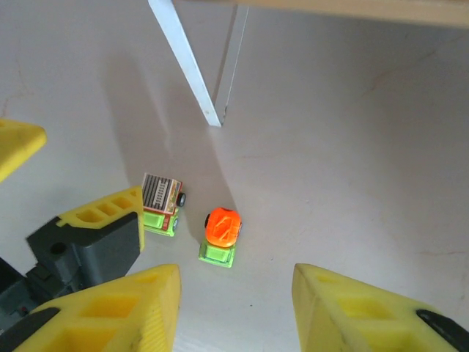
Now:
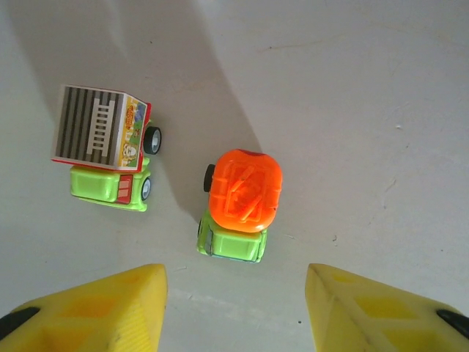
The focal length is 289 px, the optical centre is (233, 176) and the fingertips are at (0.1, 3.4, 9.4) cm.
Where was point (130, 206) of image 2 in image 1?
[166, 232]
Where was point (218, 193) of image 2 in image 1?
[210, 226]
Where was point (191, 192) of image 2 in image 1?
[197, 227]
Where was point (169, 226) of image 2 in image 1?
[184, 245]
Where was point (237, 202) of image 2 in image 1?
[218, 231]
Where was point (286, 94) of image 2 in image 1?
[250, 180]
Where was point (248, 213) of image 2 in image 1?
[222, 236]
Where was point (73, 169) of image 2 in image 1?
[144, 211]
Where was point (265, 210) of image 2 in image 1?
[231, 236]
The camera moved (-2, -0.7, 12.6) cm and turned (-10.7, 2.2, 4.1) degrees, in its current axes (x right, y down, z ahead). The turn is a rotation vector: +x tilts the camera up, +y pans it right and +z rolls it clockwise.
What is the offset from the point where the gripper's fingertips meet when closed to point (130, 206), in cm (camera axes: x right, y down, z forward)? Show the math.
Match in image 1: (166, 232)
Lens distortion: small
Corrected for the turn = (166, 232) rotated by (10.7, -2.2, -4.1) degrees = (158, 183)
Parallax in x = 158 - 130 = 28 px
Pixels from centre = 158 - 233 = -75 px
Depth = (focal length * move right - pixels from centre * move ahead) / parallax = (289 * (-2) - (-75) * 12.6) / 28 = (-578 - (-945)) / 28 = 367 / 28 = 13.1 cm
Right of the camera = (x - centre x) * depth / focal length = (130 - 233) * 13.1 / 289 = -4.7 cm
Down from the camera = (y - centre y) * depth / focal length = (206 - 176) * 13.1 / 289 = 1.4 cm
From the fingertips = (right, down, depth) - fingertips = (-4.7, 1.4, 13.1) - (0.1, 3.4, 9.4) = (-4.8, -2.0, 3.7) cm
Would closing now pinch that exact spot? no
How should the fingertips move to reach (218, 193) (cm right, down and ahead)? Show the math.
Match in image 1: (210, 226)
Lens distortion: small
Corrected for the turn = (210, 226) rotated by (10.7, -2.2, -4.1) degrees = (201, 174)
Parallax in y = 174 - 193 = -19 px
Pixels from centre = 174 - 176 = -2 px
Depth = (focal length * move down - pixels from centre * move ahead) / parallax = (289 * (-0.7) - (-2) * 12.6) / (-19) = (-202.3 - (-25.2)) / (-19) = -177.1 / (-19) = 9.3 cm
Right of the camera = (x - centre x) * depth / focal length = (218 - 233) * 9.3 / 289 = -0.5 cm
Down from the camera = (y - centre y) * depth / focal length = (193 - 176) * 9.3 / 289 = 0.5 cm
From the fingertips = (right, down, depth) - fingertips = (-0.5, 0.5, 9.3) - (0.1, 3.4, 9.4) = (-0.6, -2.9, -0.1) cm
Would closing now pinch that exact spot? no
